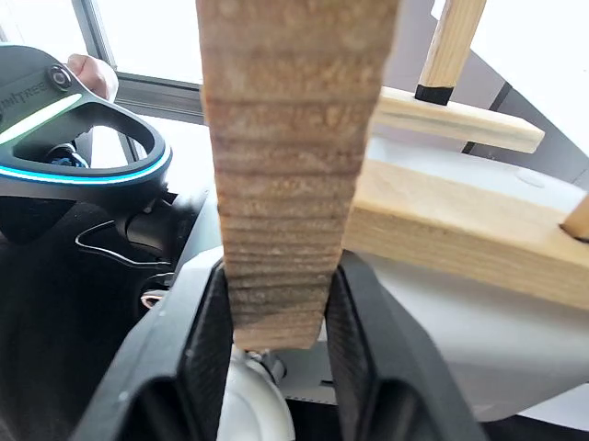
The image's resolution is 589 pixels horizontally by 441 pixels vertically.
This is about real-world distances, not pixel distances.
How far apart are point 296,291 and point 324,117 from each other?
4.7 cm

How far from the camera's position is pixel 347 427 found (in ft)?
0.22

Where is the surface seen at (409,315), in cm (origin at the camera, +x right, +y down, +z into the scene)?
(2.8, 1.8, 6.5)

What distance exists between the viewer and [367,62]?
0.171 ft

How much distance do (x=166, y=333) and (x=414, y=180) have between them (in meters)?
0.12

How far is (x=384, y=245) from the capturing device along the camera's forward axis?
11.4cm

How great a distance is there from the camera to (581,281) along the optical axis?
0.12m

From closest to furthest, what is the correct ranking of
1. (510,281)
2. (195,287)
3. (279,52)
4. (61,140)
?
(279,52) → (195,287) → (510,281) → (61,140)

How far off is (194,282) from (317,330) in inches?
1.70

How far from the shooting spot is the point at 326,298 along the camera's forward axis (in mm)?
83

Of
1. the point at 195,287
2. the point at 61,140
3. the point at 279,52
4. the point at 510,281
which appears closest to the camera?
the point at 279,52

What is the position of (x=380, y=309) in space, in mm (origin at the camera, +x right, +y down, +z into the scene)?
(21, 17, 66)

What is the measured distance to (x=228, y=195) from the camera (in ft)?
0.21

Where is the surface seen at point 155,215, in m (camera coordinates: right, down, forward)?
(-0.100, -0.016, 0.207)

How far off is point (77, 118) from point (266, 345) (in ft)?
0.69

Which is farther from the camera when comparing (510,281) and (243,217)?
(510,281)

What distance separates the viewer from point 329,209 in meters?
0.07

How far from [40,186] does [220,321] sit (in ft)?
0.50

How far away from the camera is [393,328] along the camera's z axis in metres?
0.06

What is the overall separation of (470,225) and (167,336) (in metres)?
0.12

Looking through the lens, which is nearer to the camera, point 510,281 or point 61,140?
point 510,281

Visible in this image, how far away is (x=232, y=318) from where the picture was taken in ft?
0.28
